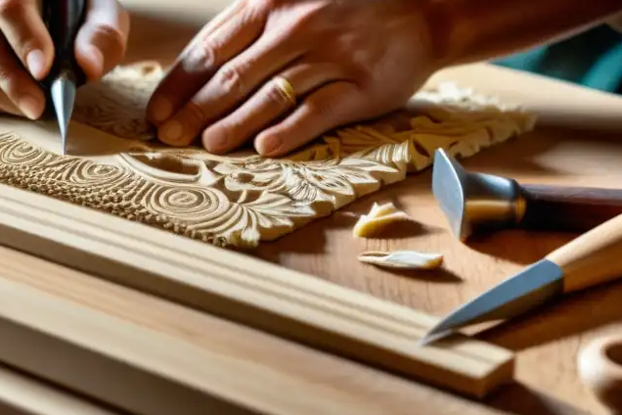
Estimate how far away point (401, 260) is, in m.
0.857
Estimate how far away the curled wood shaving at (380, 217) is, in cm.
90.8
